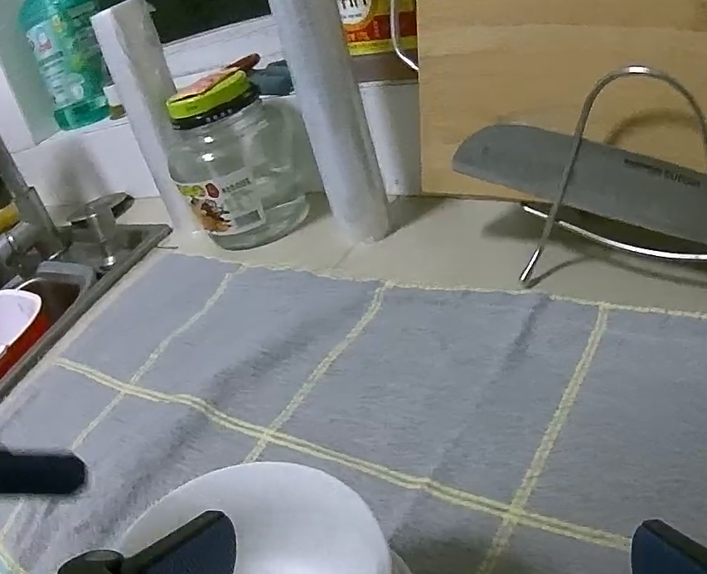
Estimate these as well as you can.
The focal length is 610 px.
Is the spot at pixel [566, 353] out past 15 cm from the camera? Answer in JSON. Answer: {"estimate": true}
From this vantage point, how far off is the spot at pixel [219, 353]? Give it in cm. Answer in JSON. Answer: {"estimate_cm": 42.8}
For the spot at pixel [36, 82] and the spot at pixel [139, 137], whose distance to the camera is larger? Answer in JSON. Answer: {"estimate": "spot at pixel [36, 82]"}
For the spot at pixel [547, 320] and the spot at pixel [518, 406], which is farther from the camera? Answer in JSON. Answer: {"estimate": "spot at pixel [547, 320]"}
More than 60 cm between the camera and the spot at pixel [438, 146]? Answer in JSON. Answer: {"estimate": false}
